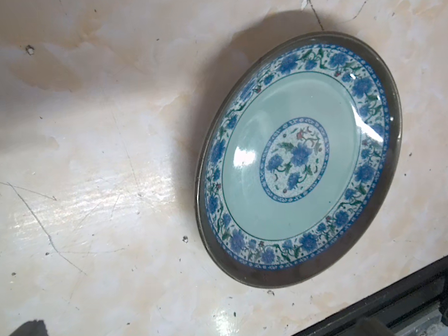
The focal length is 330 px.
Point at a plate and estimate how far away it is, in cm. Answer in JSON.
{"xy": [297, 164], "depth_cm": 21.6}
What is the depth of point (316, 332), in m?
0.280
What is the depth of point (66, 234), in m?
0.170
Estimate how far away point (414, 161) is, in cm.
26.6
